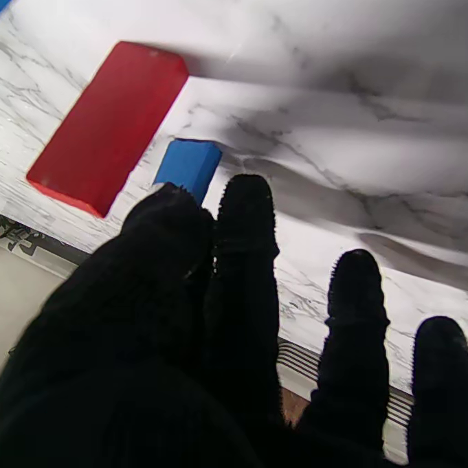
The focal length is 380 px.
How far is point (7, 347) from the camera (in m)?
0.72
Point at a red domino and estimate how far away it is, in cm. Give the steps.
Location: (84, 164)
Opposite edges: (62, 201), (154, 49)
Apparent size = sqrt((154 - 62)^2 + (201 - 49)^2) = 178 px
Real size: about 4.3 cm
Distance from the camera = focal length * real size / apparent size = 380 * 4.3 / 178 = 9.2 cm
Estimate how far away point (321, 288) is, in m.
0.22
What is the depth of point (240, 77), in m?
0.09
